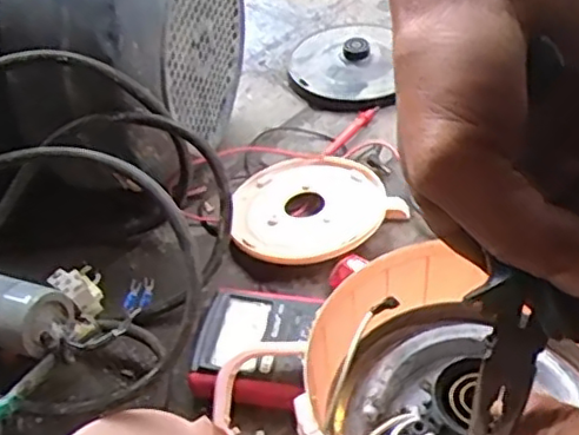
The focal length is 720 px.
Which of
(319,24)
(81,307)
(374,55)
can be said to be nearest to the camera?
(81,307)

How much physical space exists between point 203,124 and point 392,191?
0.186 m

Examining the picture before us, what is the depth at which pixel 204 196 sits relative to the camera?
703 millimetres

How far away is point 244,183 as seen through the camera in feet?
2.290

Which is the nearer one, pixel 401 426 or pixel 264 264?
pixel 401 426

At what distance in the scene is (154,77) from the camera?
556mm

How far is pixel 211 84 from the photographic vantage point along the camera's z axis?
68.2 cm

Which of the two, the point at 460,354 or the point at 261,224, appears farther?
the point at 261,224

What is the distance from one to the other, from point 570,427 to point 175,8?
44.6cm

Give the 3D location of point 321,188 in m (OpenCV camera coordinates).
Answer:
(0.030, -0.027, 0.677)

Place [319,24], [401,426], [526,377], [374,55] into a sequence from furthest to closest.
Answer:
[319,24], [374,55], [401,426], [526,377]

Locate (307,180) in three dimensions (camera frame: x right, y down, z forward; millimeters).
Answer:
(17, -34, 686)

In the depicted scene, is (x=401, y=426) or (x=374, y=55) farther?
(x=374, y=55)

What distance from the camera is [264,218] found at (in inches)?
25.41

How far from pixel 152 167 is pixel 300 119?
8.43 inches

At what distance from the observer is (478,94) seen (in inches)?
8.56

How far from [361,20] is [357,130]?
8.75 inches

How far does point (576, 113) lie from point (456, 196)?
0.214 ft

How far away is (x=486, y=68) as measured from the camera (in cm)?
21.9

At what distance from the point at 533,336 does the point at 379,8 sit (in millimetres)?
738

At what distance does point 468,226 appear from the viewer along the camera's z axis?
22.4 cm

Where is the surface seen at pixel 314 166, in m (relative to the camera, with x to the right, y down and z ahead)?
(0.025, -0.049, 0.705)

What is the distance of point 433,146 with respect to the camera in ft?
0.729
